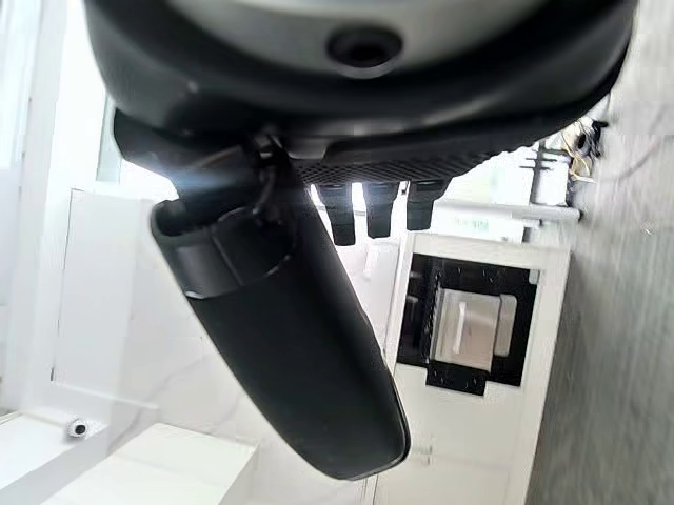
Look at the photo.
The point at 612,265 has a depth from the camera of 1.287 m.
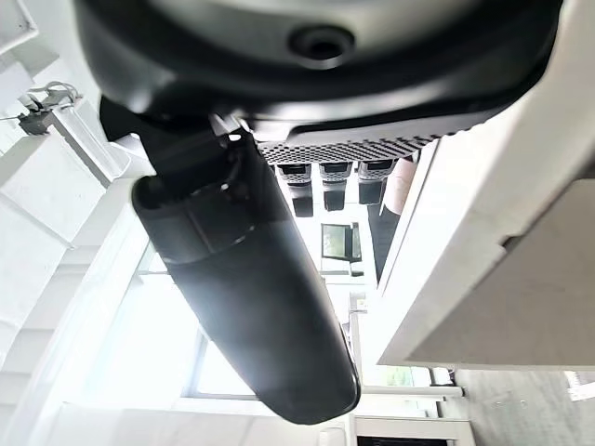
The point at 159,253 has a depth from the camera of 0.066 m.
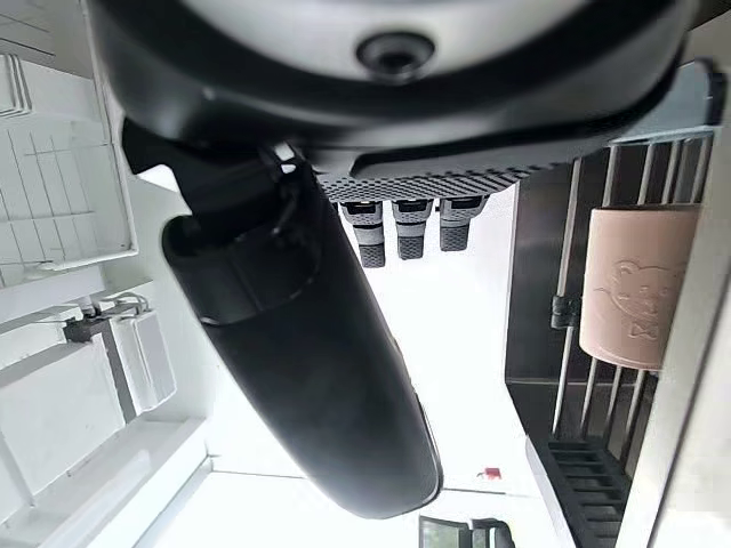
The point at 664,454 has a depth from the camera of 0.170 m.
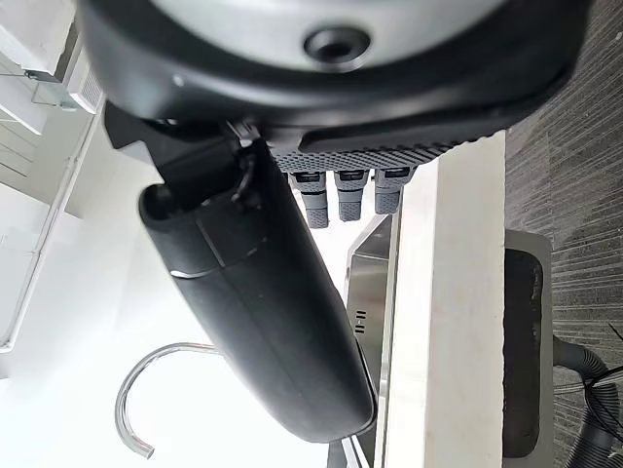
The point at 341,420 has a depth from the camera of 0.094 m.
